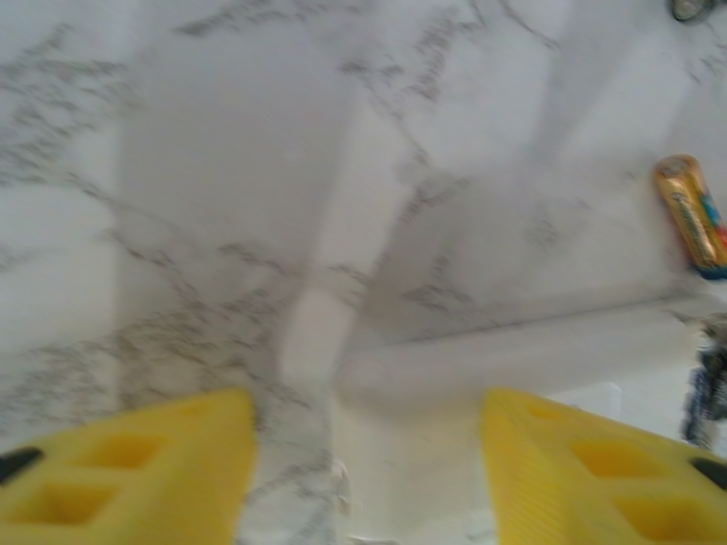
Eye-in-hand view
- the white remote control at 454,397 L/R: Right
